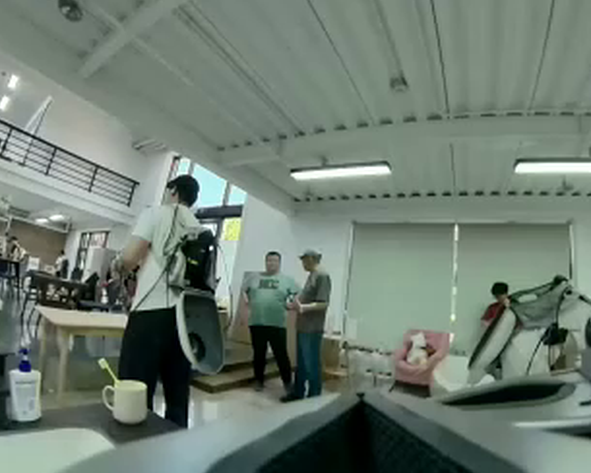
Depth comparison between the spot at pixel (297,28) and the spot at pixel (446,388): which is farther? The spot at pixel (446,388).
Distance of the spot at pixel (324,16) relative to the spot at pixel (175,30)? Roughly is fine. Approximately 4ft.
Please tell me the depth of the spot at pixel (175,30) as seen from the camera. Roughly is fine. Approximately 6ft.
